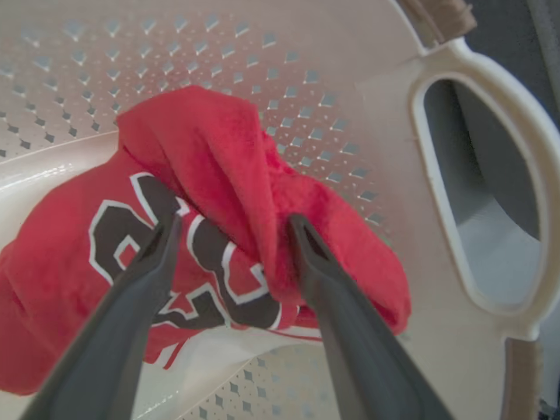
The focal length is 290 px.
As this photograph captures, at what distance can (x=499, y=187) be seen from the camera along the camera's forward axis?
331 mm

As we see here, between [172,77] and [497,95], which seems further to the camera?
[172,77]

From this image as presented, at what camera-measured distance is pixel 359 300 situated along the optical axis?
0.236 feet

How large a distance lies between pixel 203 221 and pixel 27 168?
0.444 feet

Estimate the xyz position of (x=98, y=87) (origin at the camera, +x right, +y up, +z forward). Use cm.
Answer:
(-8.7, 5.9, 12.4)

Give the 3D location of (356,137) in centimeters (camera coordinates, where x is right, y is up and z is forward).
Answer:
(3.5, 3.4, 13.6)

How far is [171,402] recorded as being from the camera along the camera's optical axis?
0.615 feet

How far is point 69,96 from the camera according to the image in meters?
0.120

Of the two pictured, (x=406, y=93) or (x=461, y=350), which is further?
(x=461, y=350)

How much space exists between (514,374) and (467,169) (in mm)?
286

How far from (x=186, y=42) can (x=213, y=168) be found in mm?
62

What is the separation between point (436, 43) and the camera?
0.098 m

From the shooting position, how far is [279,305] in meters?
0.104

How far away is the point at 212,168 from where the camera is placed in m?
0.105

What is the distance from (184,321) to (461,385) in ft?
0.406

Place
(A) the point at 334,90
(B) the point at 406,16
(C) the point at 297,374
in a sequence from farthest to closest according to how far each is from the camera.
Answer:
1. (C) the point at 297,374
2. (A) the point at 334,90
3. (B) the point at 406,16

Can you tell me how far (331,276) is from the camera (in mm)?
77

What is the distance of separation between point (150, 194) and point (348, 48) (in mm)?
97

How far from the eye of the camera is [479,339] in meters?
0.129

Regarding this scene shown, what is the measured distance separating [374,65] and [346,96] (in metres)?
0.017

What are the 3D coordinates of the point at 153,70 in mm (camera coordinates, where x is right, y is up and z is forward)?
(-61, 68, 129)

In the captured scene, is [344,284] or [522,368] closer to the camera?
[344,284]

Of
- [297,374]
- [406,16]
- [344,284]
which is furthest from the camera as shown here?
[297,374]
